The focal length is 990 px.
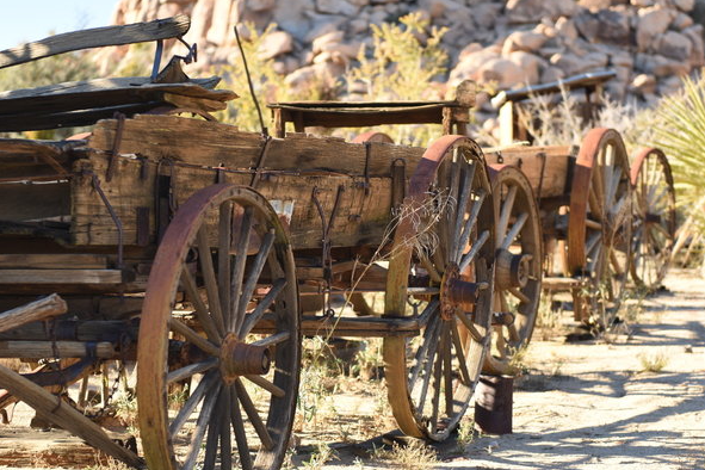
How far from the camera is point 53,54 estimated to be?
13.8ft

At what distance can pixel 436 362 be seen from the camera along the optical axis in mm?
5081

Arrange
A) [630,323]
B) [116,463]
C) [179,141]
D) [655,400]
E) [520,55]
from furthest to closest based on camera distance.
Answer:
[520,55] → [630,323] → [655,400] → [116,463] → [179,141]

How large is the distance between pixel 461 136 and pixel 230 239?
1840mm

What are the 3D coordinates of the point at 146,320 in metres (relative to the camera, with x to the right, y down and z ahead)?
(-0.61, 0.25, 2.88)

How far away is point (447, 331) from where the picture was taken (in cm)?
507

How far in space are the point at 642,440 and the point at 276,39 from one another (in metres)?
36.6

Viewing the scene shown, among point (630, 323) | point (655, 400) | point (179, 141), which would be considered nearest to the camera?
point (179, 141)

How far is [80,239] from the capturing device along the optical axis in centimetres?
301

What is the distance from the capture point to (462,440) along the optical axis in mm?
4949

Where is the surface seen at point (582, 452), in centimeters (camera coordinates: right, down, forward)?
(116, 110, 495)

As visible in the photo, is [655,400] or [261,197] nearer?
[261,197]

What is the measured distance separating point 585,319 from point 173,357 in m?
5.46

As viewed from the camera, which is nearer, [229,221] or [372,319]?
[229,221]

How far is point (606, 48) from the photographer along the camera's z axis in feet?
134

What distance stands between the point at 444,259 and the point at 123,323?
7.12 ft

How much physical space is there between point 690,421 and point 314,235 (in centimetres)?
266

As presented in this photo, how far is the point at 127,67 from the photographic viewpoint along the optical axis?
76.6ft

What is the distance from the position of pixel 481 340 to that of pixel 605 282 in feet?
10.5

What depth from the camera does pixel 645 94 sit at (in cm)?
3911

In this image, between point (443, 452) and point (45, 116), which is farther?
point (443, 452)

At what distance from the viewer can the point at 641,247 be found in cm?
928

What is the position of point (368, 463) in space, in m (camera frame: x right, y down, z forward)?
(0.07, 1.09, 4.65)
